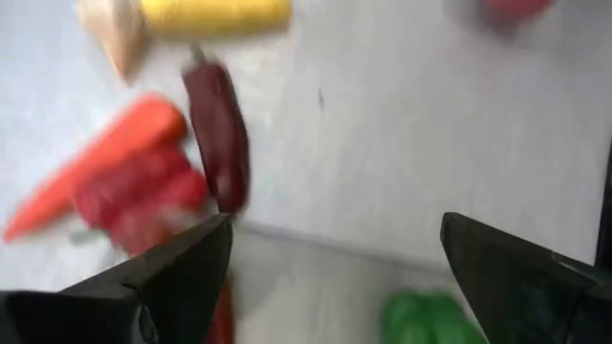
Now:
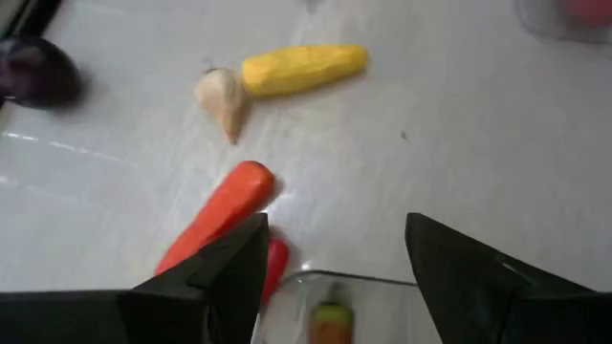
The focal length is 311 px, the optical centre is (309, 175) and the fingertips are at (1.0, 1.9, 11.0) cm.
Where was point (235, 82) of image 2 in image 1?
[130, 6]
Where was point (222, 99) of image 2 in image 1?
[111, 21]
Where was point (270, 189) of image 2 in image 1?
[178, 130]
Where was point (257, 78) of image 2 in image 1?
[159, 7]
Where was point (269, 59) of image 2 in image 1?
out of view
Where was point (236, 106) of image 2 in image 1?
[131, 36]
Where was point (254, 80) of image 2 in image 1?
[155, 8]
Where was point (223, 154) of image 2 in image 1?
[111, 90]
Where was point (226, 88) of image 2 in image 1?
[116, 8]
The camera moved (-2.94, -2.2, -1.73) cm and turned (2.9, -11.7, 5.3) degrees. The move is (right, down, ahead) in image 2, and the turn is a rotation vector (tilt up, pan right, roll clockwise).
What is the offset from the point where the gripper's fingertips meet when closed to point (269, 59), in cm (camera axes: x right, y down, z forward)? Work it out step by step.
Match in image 1: out of view, so can't triangulate
Depth ≈ 28.4 cm
Right of the camera = (x - centre x) × depth / focal length = (269 - 309) × 28.4 / 311 = -3.7 cm
Down from the camera = (y - centre y) × depth / focal length = (59 - 175) × 28.4 / 311 = -10.6 cm
From the fingertips = (right, down, depth) - fingertips = (-3.7, -10.6, 28.4) - (1.0, 1.9, 11.0) = (-4.7, -12.5, 17.4) cm
Between the fingers? no
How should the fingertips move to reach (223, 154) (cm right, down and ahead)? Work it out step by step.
Match in image 1: (111, 90)
Lens distortion: small
Corrected for the turn = (111, 90) rotated by (-2.9, 11.7, -5.3) degrees = (187, 128)
Disparity in x = 187 - 223 = -36 px
Pixels from centre = 187 - 309 = -122 px
Depth = (focal length × move right - pixels from centre × move ahead) / disparity = (311 × (-2.94) - (-122) × (-1.73)) / (-36) = (-914.34 - 211.06) / (-36) = -1125.4 / (-36) = 31.3 cm
Right of the camera = (x - centre x) × depth / focal length = (223 - 309) × 31.3 / 311 = -8.7 cm
Down from the camera = (y - centre y) × depth / focal length = (154 - 175) × 31.3 / 311 = -2.1 cm
From the fingertips = (right, down, depth) - fingertips = (-8.7, -2.1, 31.3) - (1.0, 1.9, 11.0) = (-9.7, -4.0, 20.3) cm
Between the fingers? no
